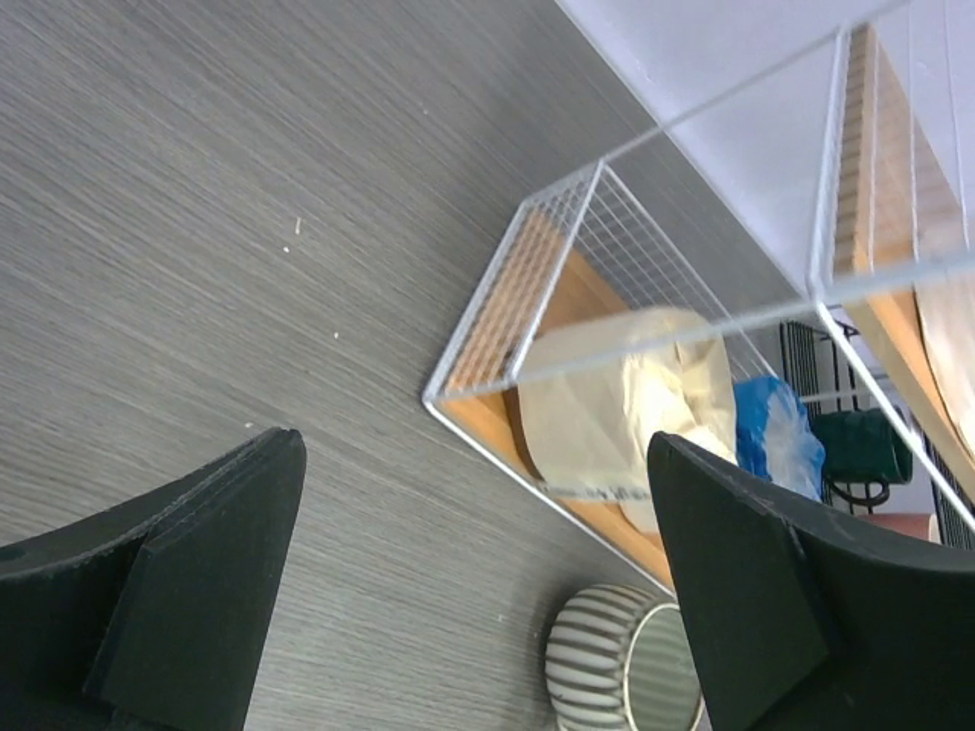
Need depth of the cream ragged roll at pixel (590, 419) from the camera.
35.6 cm
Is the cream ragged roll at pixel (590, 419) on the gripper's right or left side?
Right
